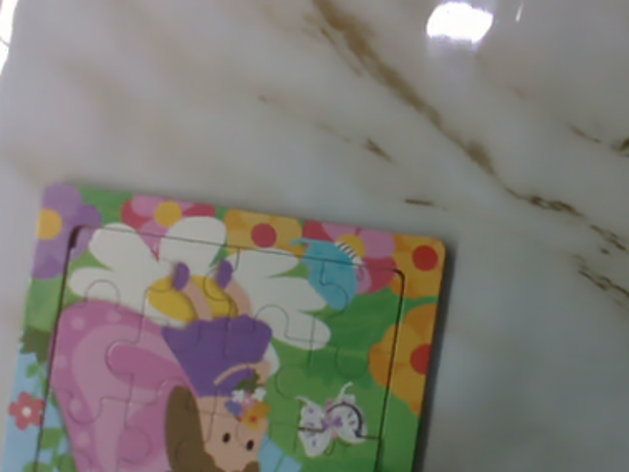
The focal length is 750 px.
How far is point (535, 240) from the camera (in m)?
0.267
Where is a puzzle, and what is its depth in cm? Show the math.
Pixel: (229, 337)
Edge pixels: (16, 382), (414, 442)
Apparent span = sqrt((414 - 16)^2 + (442 - 382)^2) = 402 px
Physical span ≈ 14.6 cm
Distance = focal length * physical span / apparent span = 750 * 14.6 / 402 = 27.2 cm
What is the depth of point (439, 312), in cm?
26.9
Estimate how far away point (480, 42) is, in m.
0.269
